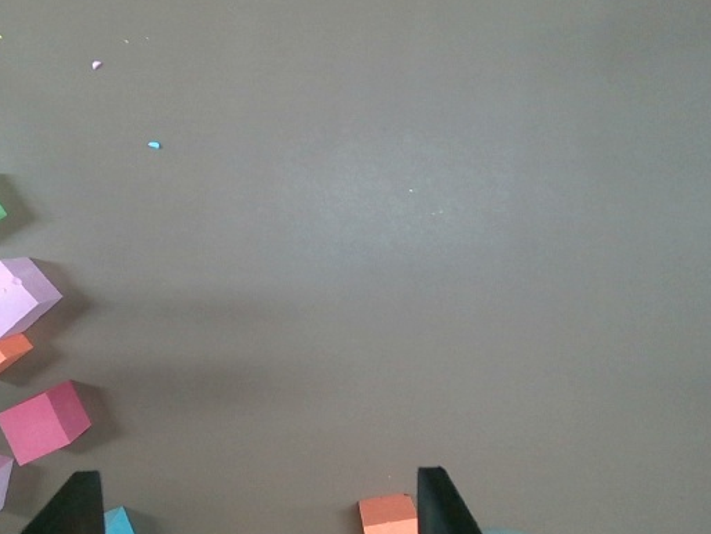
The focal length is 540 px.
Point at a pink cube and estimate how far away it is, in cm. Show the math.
Location: (46, 422)
Edge pixels: (32, 397), (57, 449)
Span in pixels = sqrt((57 - 32)**2 + (449 - 397)**2) = 58 px
Real span ~ 6.1 cm
Distance = focal length * real span / span in pixels = 540 * 6.1 / 58 = 56.8 cm
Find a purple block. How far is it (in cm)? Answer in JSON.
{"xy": [11, 295], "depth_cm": 54.7}
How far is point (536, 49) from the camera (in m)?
0.584
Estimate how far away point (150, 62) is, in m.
0.586
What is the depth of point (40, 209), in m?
0.599
